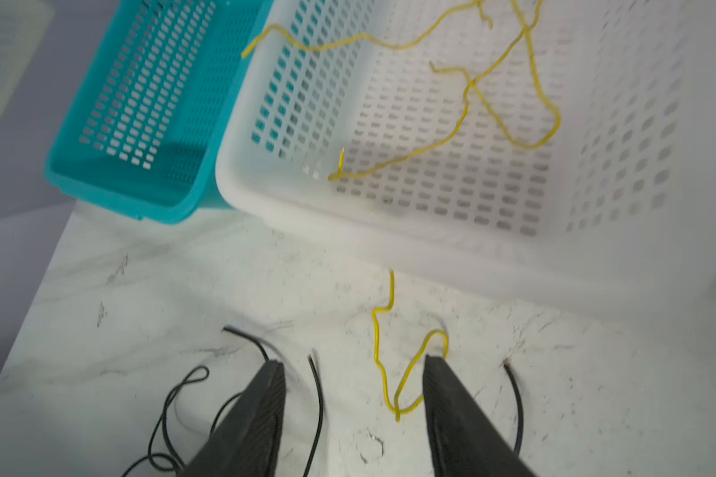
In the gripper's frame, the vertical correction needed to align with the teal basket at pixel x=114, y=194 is 2.3 centimeters down.
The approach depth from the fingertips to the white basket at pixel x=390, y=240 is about 6.7 centimeters.
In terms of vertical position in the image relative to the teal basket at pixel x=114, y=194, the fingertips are further down.
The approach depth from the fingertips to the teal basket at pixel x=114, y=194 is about 17.4 centimeters.
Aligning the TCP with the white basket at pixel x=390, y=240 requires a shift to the right.
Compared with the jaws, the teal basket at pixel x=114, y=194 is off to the left.
